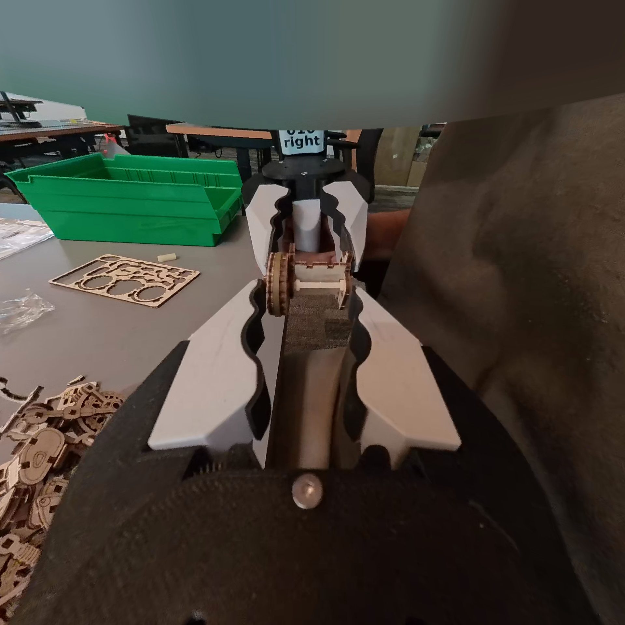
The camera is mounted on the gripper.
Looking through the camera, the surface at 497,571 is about 41 millimetres away.
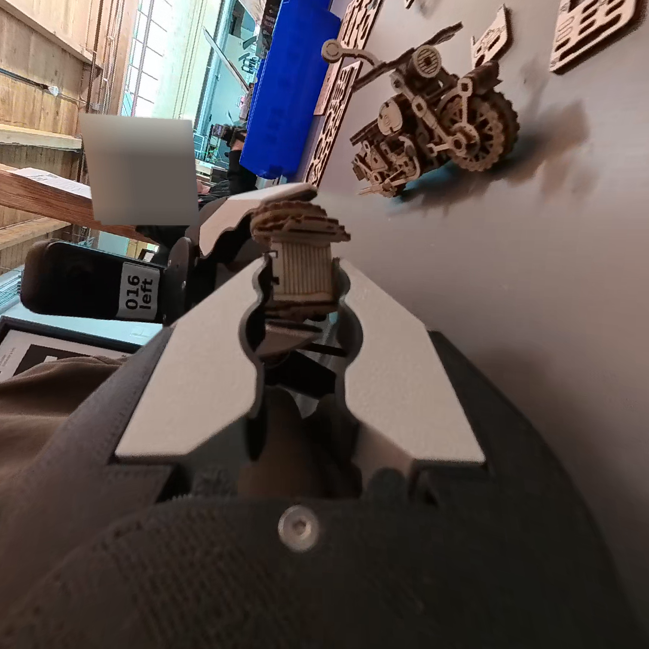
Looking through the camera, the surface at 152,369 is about 79 millimetres away.
